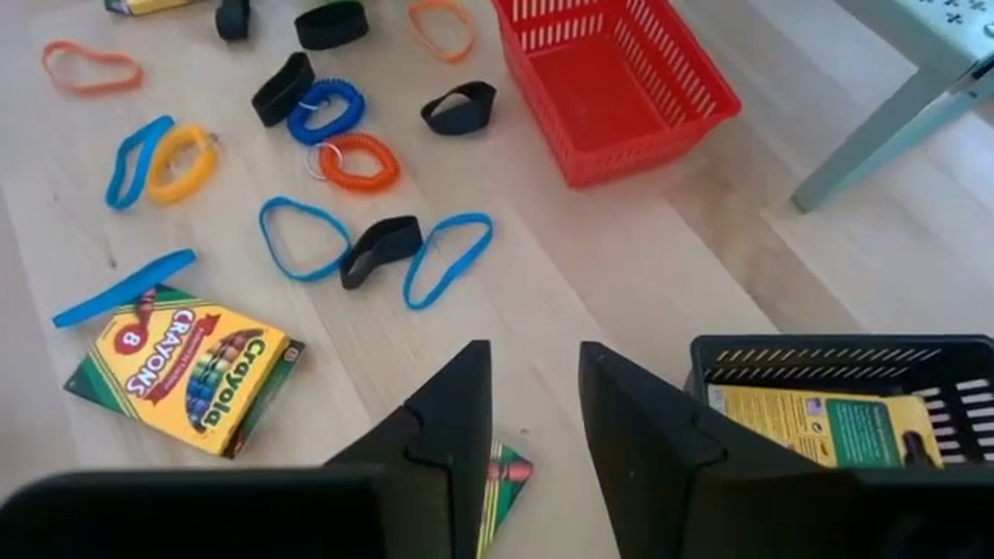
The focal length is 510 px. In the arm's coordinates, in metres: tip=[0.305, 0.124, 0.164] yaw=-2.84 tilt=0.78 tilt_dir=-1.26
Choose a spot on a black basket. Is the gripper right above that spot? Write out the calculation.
Black basket: at (937, 367)
Going straight down, the gripper lands at: (514, 447)
Gap right in the picture ≈ 0.223 m
Gap up in the picture ≈ 0.039 m
Picture right, in the arm's axes = (cos(yaw), sin(yaw)) = (cos(-2.84), sin(-2.84)) = (-0.955, -0.297)
Picture up, in the arm's axes = (-sin(yaw), cos(yaw)) = (0.297, -0.955)
Move = gap right * picture right + gap up * picture up = 0.223 * (-0.955, -0.297) + 0.039 * (0.297, -0.955) = (-0.201, -0.103) m
New position = tip + move = (0.305, 0.124) + (-0.201, -0.103) = (0.104, 0.021) m
Length of the move = sqrt((-0.201)^2 + (-0.103)^2) = 0.226 m
Lined up (within 0.02 m)? 0.226 >= 0.02, so no
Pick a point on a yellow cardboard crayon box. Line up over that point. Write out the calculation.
Yellow cardboard crayon box: at (188, 364)
Going straight down, the gripper lands at: (514, 447)
Gap right in the picture ≈ -0.179 m
Gap up in the picture ≈ 0.040 m
Picture right, in the arm's axes = (cos(yaw), sin(yaw)) = (cos(-2.84), sin(-2.84)) = (-0.955, -0.297)
Picture up, in the arm's axes = (-sin(yaw), cos(yaw)) = (0.297, -0.955)
Move = gap right * picture right + gap up * picture up = -0.179 * (-0.955, -0.297) + 0.040 * (0.297, -0.955) = (0.183, 0.015) m
New position = tip + move = (0.305, 0.124) + (0.183, 0.015) = (0.488, 0.139) m
Length of the move = sqrt(0.183^2 + 0.015^2) = 0.184 m
Lined up before moving (within 0.02 m)? 0.184 >= 0.02, so no
